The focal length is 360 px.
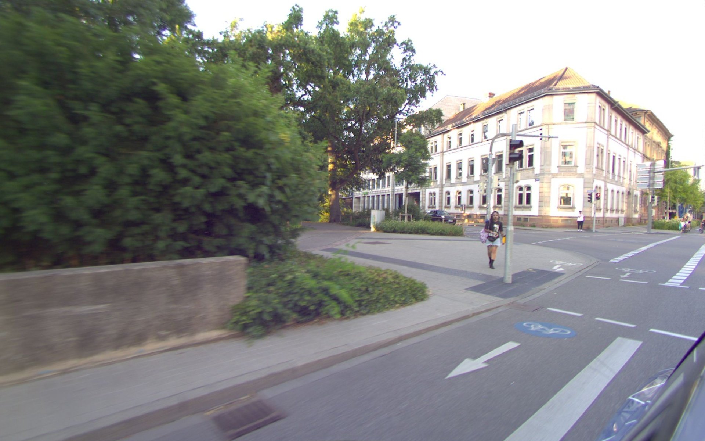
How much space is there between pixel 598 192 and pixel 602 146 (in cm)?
629

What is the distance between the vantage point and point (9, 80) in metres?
3.57

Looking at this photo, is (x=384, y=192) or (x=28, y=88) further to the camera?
(x=384, y=192)

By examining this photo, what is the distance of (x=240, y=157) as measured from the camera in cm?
468

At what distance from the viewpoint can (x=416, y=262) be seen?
1013cm

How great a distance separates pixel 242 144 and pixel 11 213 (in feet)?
8.19

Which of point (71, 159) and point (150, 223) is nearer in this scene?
point (71, 159)

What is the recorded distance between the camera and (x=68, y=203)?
3.66 meters

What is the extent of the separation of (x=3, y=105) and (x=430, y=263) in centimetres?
881

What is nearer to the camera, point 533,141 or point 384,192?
point 533,141

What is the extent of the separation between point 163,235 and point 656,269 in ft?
39.4

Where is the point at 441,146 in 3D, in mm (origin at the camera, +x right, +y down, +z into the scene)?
(13188, -9539, 51390)

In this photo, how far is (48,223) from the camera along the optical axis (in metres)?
3.60

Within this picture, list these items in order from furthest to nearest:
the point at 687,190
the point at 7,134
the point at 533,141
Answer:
the point at 687,190
the point at 533,141
the point at 7,134

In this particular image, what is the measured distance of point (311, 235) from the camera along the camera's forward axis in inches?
698

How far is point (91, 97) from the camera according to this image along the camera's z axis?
413cm

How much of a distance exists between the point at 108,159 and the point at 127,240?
35.5 inches

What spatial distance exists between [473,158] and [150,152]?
4488 centimetres

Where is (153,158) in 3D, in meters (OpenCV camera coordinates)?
(-2.26, -0.64, 4.24)

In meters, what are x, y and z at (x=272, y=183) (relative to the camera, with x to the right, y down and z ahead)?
(-1.12, -0.46, 5.38)

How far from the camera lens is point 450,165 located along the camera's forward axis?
1961 inches

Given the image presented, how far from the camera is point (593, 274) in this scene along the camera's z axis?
9.20m

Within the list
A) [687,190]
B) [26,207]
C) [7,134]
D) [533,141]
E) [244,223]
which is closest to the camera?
[26,207]
